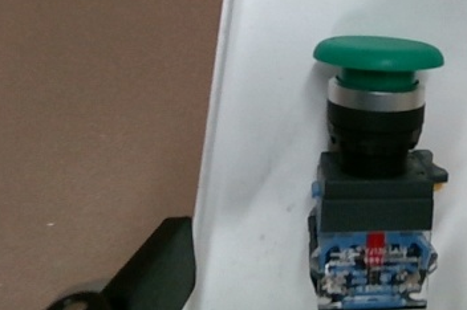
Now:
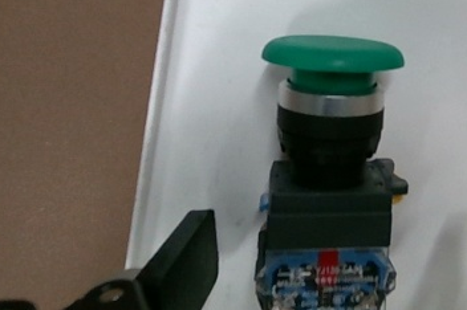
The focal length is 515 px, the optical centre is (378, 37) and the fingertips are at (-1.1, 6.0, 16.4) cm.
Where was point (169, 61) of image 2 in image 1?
[226, 60]
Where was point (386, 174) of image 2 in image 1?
[426, 164]
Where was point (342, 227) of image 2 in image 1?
[388, 212]
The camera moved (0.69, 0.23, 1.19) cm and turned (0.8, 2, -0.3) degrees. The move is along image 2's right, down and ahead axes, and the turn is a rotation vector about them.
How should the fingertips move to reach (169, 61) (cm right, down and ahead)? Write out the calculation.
Same point in image 1: (226, 60)
Lens distortion: small
Without the rotation = (226, 60) rotated by (-0.8, -2, 0.3) degrees = (206, 67)
Shift in x = 206 - 169 = 37 px
Pixels from centre = 206 - 378 = -172 px
Depth = (focal length * move right - pixels from centre * move ahead) / shift = (515 * 0.69 - (-172) * 1.19) / 37 = (355.35 - (-204.68)) / 37 = 560.03 / 37 = 15.1 cm
Right of the camera = (x - centre x) * depth / focal length = (169 - 378) * 15.1 / 515 = -6.1 cm
Down from the camera = (y - centre y) * depth / focal length = (61 - 37) * 15.1 / 515 = 0.7 cm
From the fingertips = (right, down, depth) - fingertips = (-6.1, 0.7, 15.1) - (-1.1, 6.0, 16.4) = (-5.0, -5.3, -1.3) cm
Is that point where the fingertips would close? no
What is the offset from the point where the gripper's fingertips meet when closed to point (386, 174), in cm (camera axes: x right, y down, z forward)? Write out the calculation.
Same point in image 1: (426, 164)
Lens distortion: small
Without the rotation = (426, 164) rotated by (-0.8, -2, 0.3) degrees = (407, 172)
Shift in x = 407 - 386 = 21 px
Pixels from centre = 407 - 378 = 29 px
Depth = (focal length * move right - pixels from centre * move ahead) / shift = (515 * 0.69 - 29 * 1.19) / 21 = (355.35 - 34.51) / 21 = 320.84 / 21 = 15.3 cm
Right of the camera = (x - centre x) * depth / focal length = (386 - 378) * 15.3 / 515 = 0.2 cm
Down from the camera = (y - centre y) * depth / focal length = (174 - 37) * 15.3 / 515 = 4.1 cm
From the fingertips = (right, down, depth) - fingertips = (0.2, 4.1, 15.3) - (-1.1, 6.0, 16.4) = (1.3, -1.9, -1.1) cm
Is that point where the fingertips would close? no
